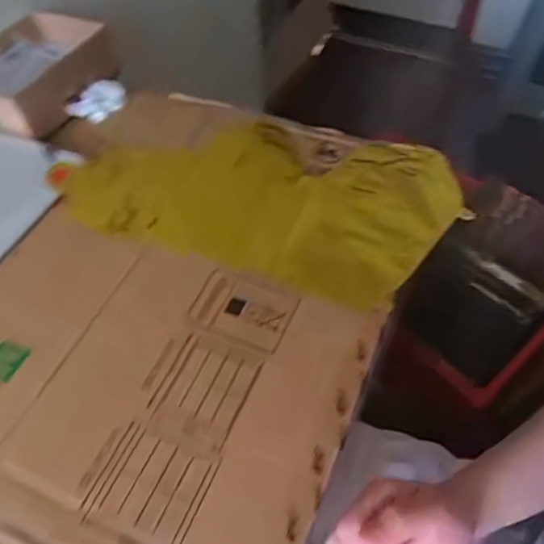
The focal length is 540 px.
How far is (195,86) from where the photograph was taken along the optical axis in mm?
1186

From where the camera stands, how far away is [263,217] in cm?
62.8

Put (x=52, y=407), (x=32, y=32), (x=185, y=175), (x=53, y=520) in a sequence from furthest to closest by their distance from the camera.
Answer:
(x=32, y=32) > (x=185, y=175) > (x=52, y=407) > (x=53, y=520)

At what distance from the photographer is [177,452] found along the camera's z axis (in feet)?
1.374

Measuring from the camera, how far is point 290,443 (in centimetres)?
43.0

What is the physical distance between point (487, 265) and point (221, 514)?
0.611 meters

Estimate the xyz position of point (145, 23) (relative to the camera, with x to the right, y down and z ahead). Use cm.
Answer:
(-24.5, -48.2, 104.4)

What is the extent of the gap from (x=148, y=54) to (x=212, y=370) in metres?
0.869

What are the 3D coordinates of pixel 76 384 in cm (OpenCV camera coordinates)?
(-16.7, 9.6, 45.9)

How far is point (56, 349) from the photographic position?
47.9 cm

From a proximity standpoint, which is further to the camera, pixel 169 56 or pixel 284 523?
pixel 169 56

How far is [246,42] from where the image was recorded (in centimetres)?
117.1

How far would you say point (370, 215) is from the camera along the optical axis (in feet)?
1.954

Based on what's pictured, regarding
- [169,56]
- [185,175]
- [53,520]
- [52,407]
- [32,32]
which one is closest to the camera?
[53,520]

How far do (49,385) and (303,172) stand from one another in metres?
0.357

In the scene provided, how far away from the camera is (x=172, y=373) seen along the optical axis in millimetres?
469

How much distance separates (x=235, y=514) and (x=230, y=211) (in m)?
0.339

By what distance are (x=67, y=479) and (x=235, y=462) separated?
127mm

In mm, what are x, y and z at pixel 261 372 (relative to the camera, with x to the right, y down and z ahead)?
(-9, 87, 464)

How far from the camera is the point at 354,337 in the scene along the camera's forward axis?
0.478m

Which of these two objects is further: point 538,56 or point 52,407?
point 538,56

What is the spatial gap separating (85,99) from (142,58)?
1.606ft

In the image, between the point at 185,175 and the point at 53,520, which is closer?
the point at 53,520
